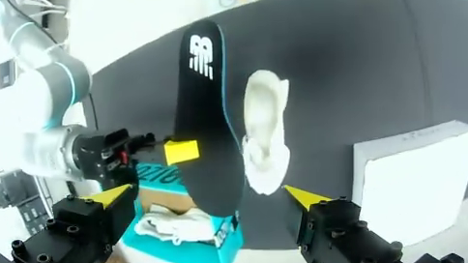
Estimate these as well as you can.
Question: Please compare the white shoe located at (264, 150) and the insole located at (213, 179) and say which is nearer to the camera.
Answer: insole

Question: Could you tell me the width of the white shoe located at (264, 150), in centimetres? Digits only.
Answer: 7.7

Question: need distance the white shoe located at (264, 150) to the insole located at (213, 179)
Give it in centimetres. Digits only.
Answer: 17.7

